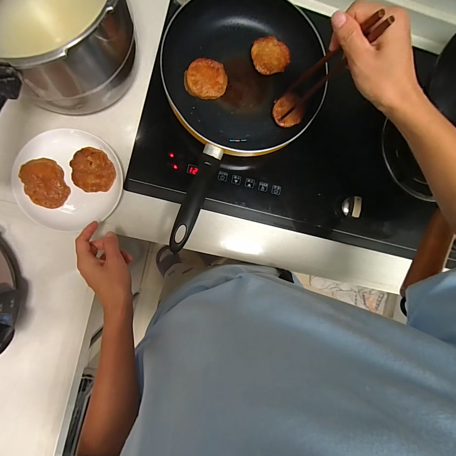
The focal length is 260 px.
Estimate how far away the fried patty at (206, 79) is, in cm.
47.2
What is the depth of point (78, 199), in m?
0.434
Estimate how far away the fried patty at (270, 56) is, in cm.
48.2
